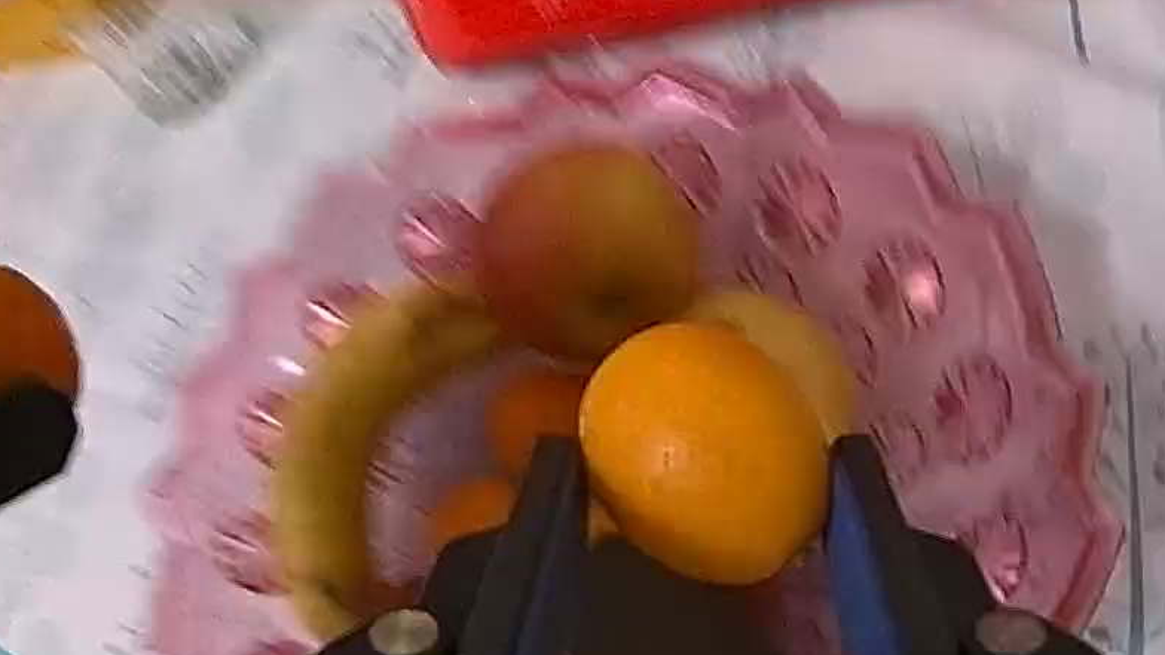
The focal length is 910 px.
If the banana were nudged slightly to the right in the image, would the gap between it and the bright orange near column 702, row 444 in the photo shrink?
yes
Exchanging the banana with the bright orange near column 702, row 444, does the bright orange near column 702, row 444 travel toward the image's right or left side?
left
